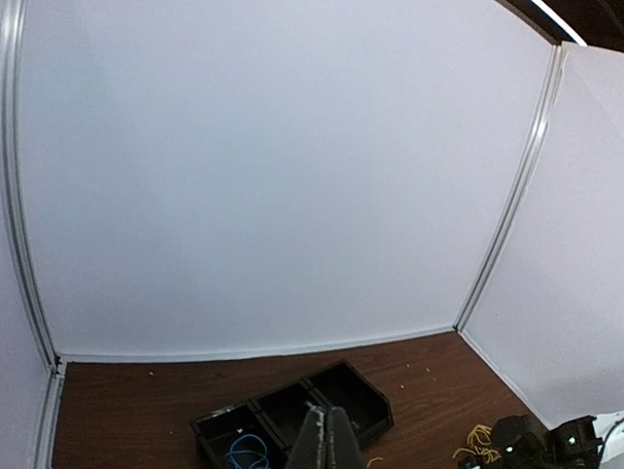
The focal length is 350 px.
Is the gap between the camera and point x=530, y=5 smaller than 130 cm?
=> no
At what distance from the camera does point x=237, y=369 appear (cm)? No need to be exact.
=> ~74 cm
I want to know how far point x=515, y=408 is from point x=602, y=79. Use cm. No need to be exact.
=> ~90 cm
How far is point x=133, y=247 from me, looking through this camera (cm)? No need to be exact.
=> ~60 cm
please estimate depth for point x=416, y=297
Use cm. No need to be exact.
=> ~94 cm
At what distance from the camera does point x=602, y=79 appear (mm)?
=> ~612 mm
